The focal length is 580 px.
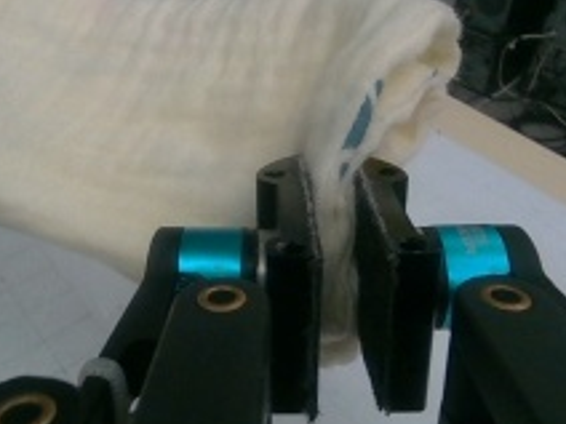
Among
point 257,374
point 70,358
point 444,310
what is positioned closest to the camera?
point 257,374

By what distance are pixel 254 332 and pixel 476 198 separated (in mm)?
325

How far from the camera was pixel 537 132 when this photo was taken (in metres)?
1.562

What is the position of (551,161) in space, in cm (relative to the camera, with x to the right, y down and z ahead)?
(19.5, -3.7, 42.6)

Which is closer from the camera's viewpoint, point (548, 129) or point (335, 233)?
point (335, 233)

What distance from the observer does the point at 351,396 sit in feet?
0.861

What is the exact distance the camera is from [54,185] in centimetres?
14.9

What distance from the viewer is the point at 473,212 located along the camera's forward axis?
35.4cm

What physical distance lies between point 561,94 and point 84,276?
1.604 metres

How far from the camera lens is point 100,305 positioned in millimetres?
286

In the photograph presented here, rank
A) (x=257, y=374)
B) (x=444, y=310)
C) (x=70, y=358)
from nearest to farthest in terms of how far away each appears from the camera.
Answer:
(x=257, y=374) < (x=444, y=310) < (x=70, y=358)

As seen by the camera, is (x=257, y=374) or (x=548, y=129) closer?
(x=257, y=374)

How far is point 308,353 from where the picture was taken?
79 millimetres

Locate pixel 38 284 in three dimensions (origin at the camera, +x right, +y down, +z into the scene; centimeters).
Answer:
(-12.4, 3.6, 29.3)

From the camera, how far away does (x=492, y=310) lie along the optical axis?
0.066m

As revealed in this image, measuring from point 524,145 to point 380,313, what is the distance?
0.394 meters

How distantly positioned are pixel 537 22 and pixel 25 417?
1.813 metres

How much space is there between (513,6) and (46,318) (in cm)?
151.6

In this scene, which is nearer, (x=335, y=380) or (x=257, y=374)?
(x=257, y=374)

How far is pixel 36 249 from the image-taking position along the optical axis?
30.9 cm

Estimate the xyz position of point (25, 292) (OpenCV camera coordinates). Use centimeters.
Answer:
(-12.9, 4.0, 28.9)

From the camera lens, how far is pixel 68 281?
295mm
